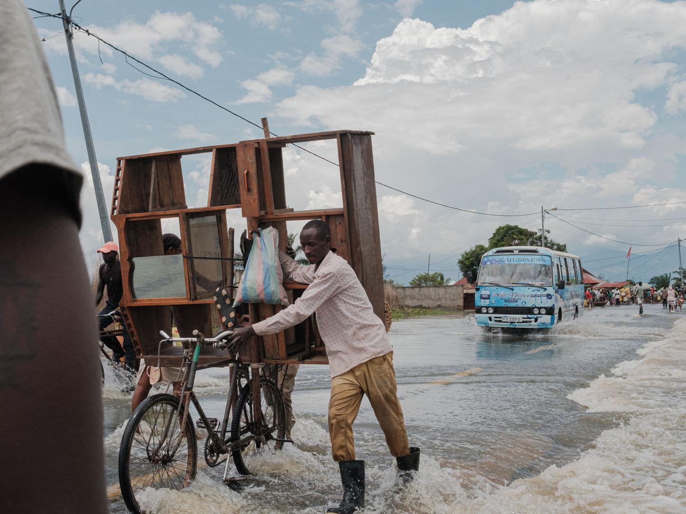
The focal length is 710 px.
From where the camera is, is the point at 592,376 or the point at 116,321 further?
the point at 592,376

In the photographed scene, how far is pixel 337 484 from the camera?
5832mm

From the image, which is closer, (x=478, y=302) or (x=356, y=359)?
(x=356, y=359)

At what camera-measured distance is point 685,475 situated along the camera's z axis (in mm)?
6099

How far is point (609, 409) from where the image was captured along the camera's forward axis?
900cm

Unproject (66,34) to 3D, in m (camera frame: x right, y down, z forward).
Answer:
(-5.37, -4.34, 13.50)

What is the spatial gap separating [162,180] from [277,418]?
2.31 metres

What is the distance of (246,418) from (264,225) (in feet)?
5.31

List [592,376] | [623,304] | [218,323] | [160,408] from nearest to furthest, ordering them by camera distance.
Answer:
[160,408], [592,376], [218,323], [623,304]

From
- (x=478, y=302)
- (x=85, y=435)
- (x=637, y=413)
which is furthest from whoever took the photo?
(x=478, y=302)

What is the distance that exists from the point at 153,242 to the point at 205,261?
673mm

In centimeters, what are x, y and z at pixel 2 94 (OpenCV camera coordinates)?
(-23, -11, 46)

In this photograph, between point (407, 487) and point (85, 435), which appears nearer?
point (85, 435)

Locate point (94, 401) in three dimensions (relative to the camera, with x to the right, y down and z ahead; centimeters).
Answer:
(-18, 10, 50)

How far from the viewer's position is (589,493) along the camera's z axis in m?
5.51

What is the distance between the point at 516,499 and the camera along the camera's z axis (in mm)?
5340

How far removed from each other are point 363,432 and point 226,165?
3.53 meters

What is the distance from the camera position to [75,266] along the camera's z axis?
504mm

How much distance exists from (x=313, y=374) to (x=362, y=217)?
7195 mm

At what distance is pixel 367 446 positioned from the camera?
7119 millimetres

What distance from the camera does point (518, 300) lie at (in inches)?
771

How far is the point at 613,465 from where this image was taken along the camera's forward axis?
6.31 metres

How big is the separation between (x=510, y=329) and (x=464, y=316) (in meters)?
10.8
